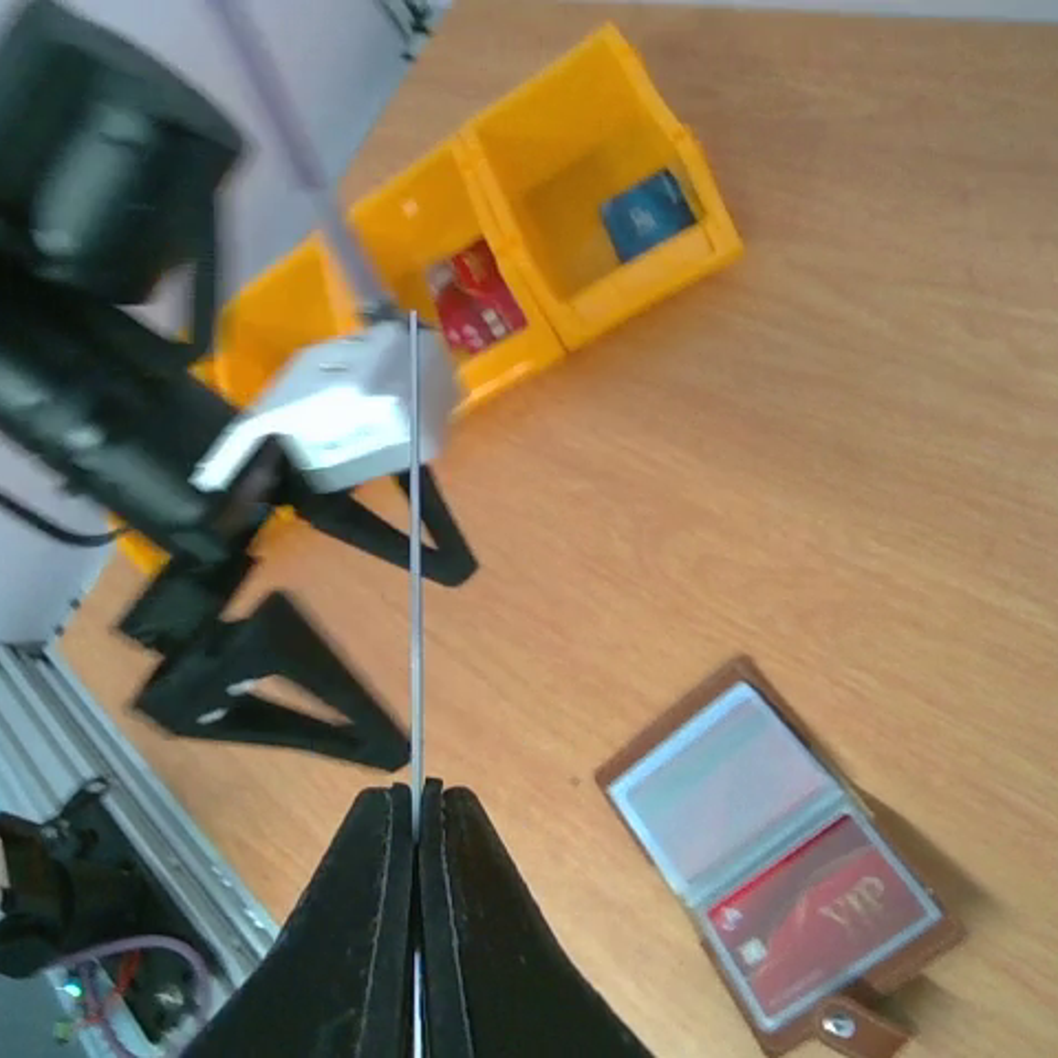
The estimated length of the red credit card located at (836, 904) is 87 millimeters.
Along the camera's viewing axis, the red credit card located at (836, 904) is 387 millimeters out.
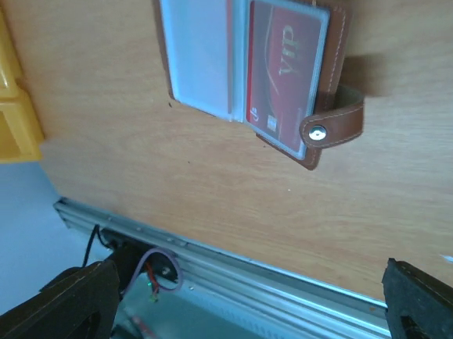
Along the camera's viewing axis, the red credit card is 173 millimeters out.
